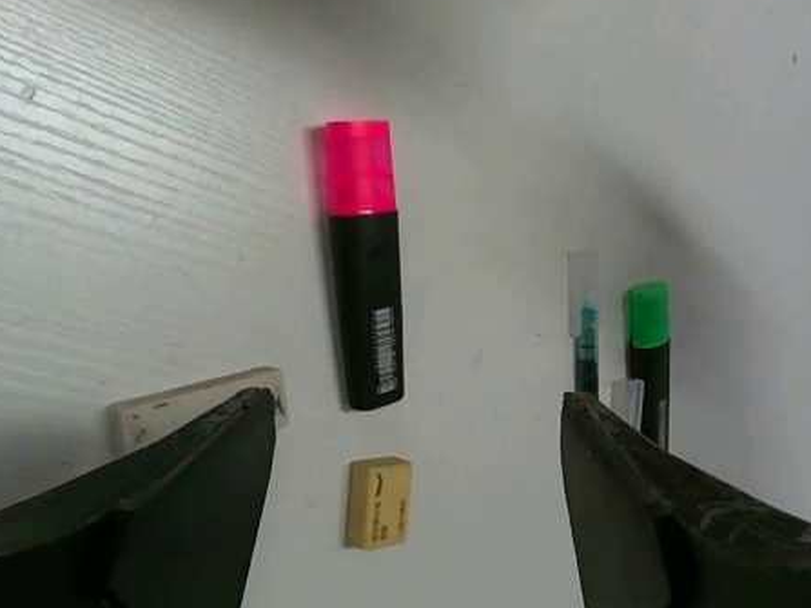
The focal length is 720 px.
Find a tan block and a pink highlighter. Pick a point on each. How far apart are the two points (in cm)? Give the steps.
Tan block: at (378, 501), depth ~ 27.2 cm
Pink highlighter: at (365, 273), depth ~ 25.5 cm
Gap in the image plane ~ 8.6 cm
Depth gap = 27.2 - 25.5 = 1.7 cm
Distance = sqrt(gap in the image plane**2 + depth gap**2) = sqrt(8.6**2 + 1.7**2) = 8.8 cm
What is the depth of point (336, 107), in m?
0.255
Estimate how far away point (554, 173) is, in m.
0.342
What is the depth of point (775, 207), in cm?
51.9
